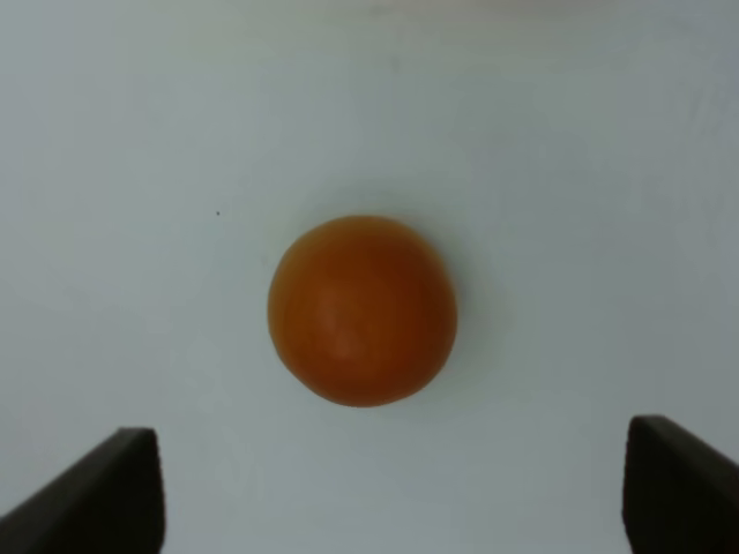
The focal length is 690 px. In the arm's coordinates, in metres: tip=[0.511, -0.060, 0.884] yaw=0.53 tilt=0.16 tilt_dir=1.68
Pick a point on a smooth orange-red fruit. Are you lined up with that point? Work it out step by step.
Smooth orange-red fruit: at (363, 309)
Spot straight below the gripper: (360, 296)
Gap right in the image ≈ 0.001 m
Gap up in the image ≈ -0.004 m
Image right, in the arm's axes = (cos(yaw), sin(yaw)) = (cos(0.53), sin(0.53)) = (0.863, 0.506)
Image up, in the arm's axes = (-sin(yaw), cos(yaw)) = (-0.506, 0.863)
Move = gap right × image right + gap up × image up = 0.001 × (0.863, 0.506) + (-0.004) × (-0.506, 0.863) = (0.003, -0.003) m
Goal = tip + move = (0.511, -0.060) + (0.003, -0.003) = (0.514, -0.063) m
Distance to move = √(0.003² + (-0.003)²) = 0.004 m
Lined up (within 0.02 m)? 0.004 < 0.02, so yes
